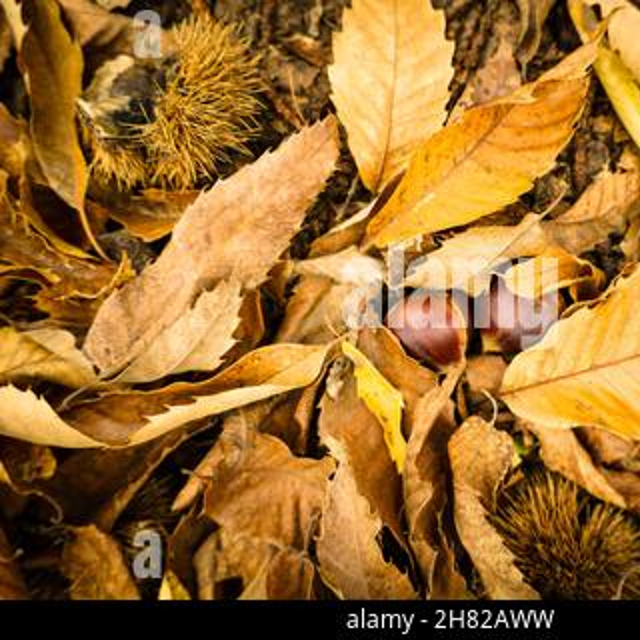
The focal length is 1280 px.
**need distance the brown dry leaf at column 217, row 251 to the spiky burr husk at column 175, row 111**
0.048m

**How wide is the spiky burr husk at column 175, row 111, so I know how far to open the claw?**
0.049m

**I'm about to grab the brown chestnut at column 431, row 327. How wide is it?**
0.028m

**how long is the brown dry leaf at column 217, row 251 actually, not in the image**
0.107m

